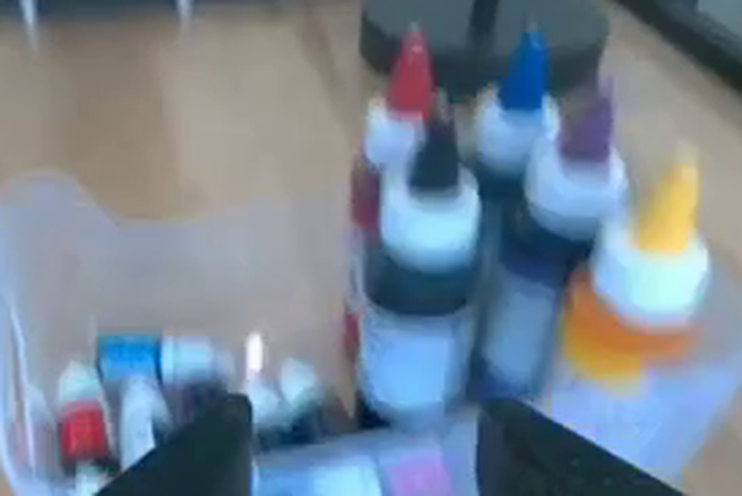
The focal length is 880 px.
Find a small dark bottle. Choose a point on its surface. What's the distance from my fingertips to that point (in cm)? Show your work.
Where the fingertips would meet: pixel (375, 456), depth ≈ 10.9 cm
Small dark bottle: pixel (421, 261), depth ≈ 24.6 cm
Ahead = object depth - fingertip depth = 24.6 - 10.9 = 13.7 cm
Right of the fingertips ≈ 2.6 cm
Down from the fingertips ≈ -3.1 cm
Total distance = √(ahead² + right² + down²) = √(13.7² + 2.6² + (-3.1)²) = 14.3 cm
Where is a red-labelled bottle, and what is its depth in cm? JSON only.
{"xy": [396, 112], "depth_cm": 27.7}
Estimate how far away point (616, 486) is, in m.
0.080
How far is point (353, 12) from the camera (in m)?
0.624
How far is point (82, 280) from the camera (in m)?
0.306
